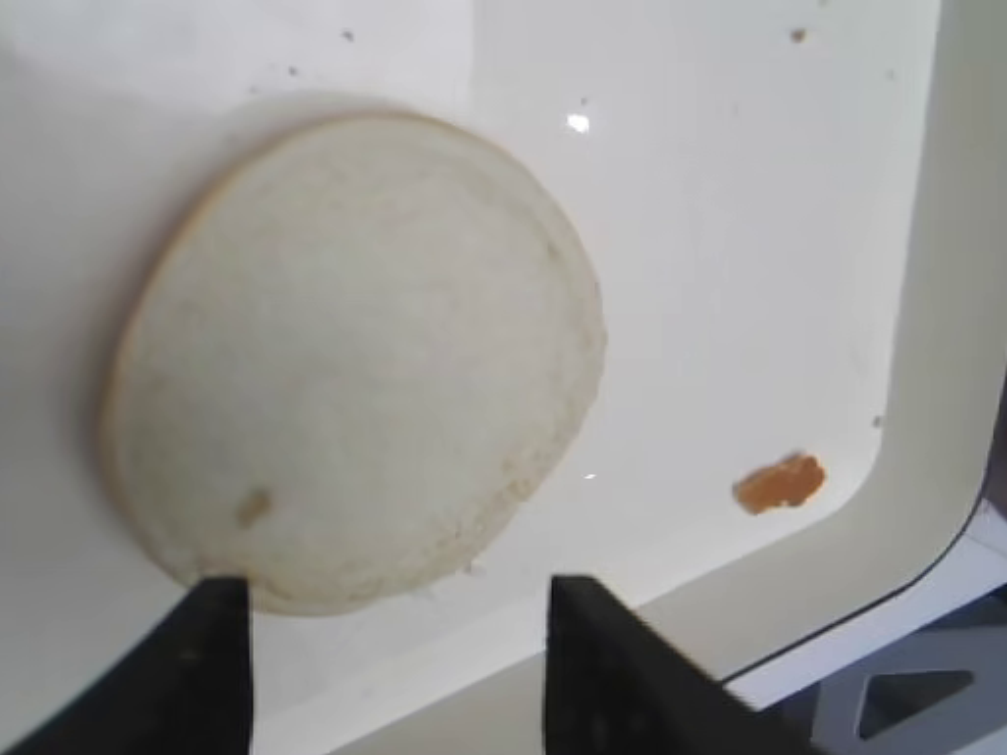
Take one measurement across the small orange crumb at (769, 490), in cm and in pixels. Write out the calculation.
Physical size ≈ 2.4 cm
Edges: (739, 504), (824, 468)
Apparent size = √((824 − 739)² + (504 − 468)²) = 92 px
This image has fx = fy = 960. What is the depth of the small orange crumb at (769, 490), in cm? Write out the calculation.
Depth = focal length × physical size / apparent size = 960 × 2.4 / 92 = 25.0 cm
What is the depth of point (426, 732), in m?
0.227
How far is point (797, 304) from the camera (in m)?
0.220
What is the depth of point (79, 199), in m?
0.145
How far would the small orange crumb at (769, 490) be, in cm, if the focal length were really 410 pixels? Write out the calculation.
Depth = focal length × physical size / apparent size = 410 × 2.4 / 92 = 10.7 cm
